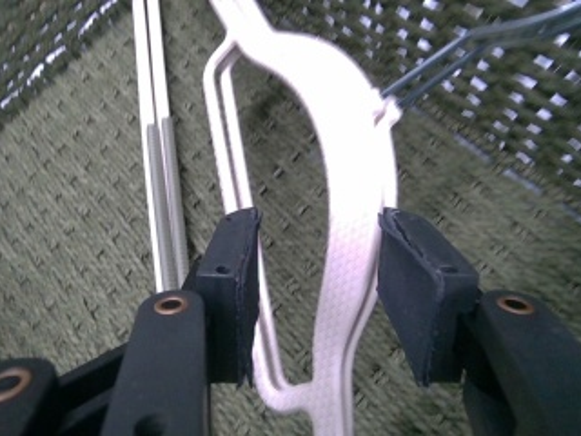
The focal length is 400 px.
In this image, which is closer: point (158, 91) or the basket located at (293, 217)?

basket located at (293, 217)

Find the distance between point (77, 277) and the camera. Give it in meters. Number only.

0.216

Is point (128, 97) nearer to the point the photo was taken from than point (307, 188)? True or false?

false

How far is point (485, 298) from me, looking through this camera in meters? Number only.

0.071

For the log: distance between point (158, 91) and the basket located at (293, 217) in meters? Number only.

0.120

Of point (527, 171) and point (98, 275), which has the smaller depth?

point (527, 171)

What is the direct line distance between point (98, 275) and point (527, 171) in meters? Number only.

0.221

